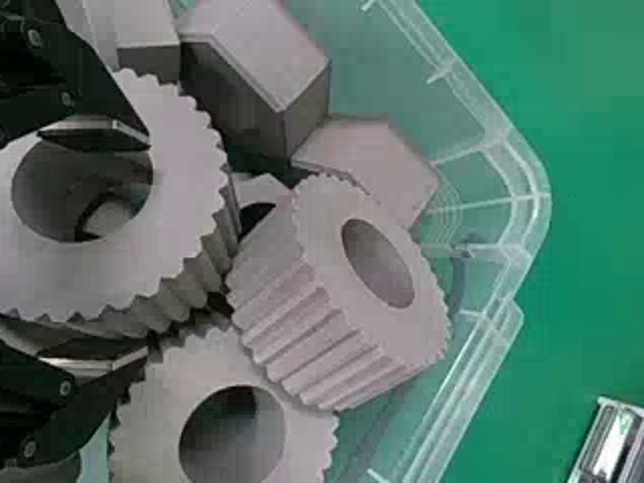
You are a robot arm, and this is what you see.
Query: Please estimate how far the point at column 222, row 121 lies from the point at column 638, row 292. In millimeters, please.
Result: Around 503 mm.
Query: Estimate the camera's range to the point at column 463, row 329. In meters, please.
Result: 0.217 m.
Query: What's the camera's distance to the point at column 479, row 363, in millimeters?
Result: Depth: 218 mm.
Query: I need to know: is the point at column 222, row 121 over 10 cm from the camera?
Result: yes
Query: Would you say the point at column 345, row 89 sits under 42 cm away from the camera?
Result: yes
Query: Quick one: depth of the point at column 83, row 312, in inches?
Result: Roughly 6.0 in.
